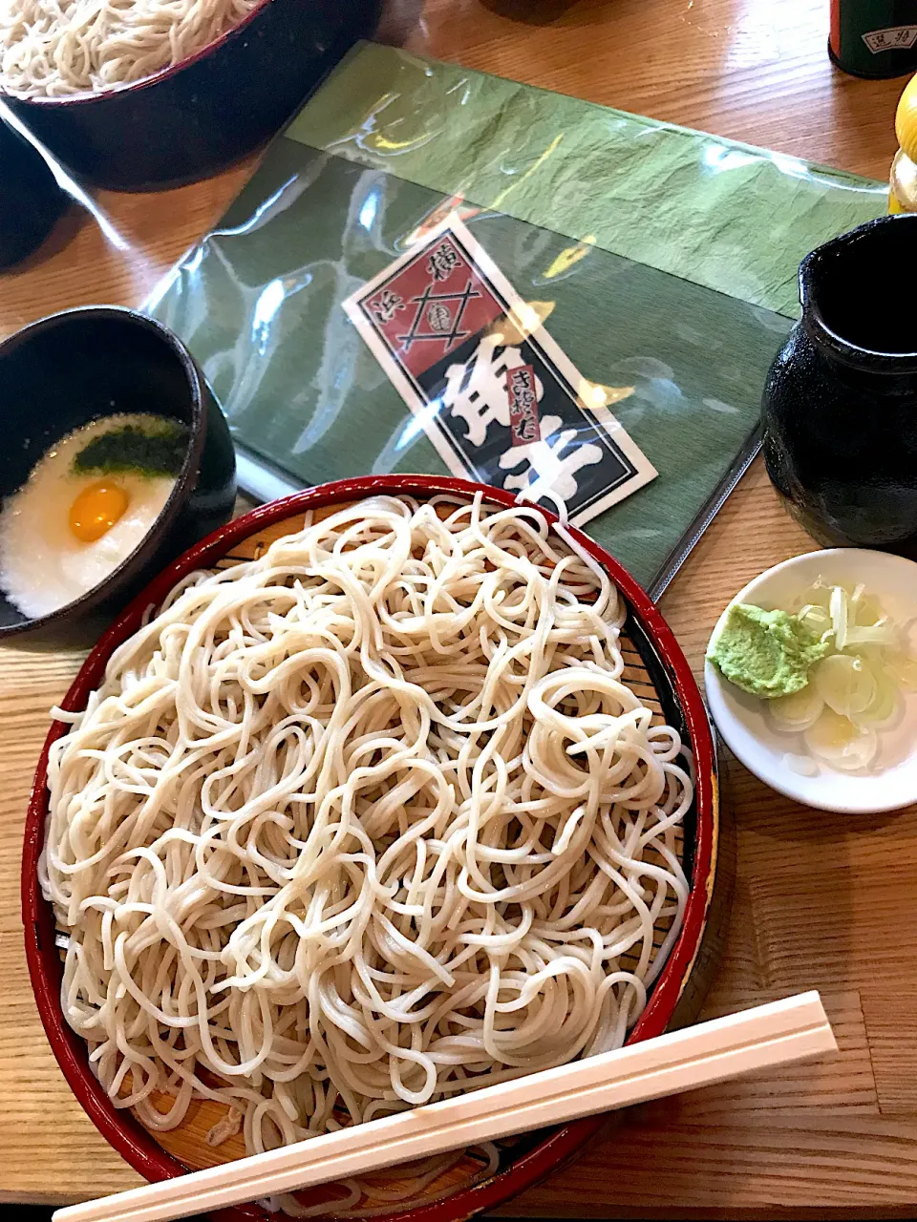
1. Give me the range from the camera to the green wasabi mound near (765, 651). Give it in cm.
41.3 cm.
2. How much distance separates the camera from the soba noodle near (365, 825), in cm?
It's 40.8 cm away.
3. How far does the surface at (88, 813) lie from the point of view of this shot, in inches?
Around 16.3 in.
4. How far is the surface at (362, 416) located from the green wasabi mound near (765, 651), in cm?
Roughly 20.4 cm.
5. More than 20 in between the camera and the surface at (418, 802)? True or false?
False.
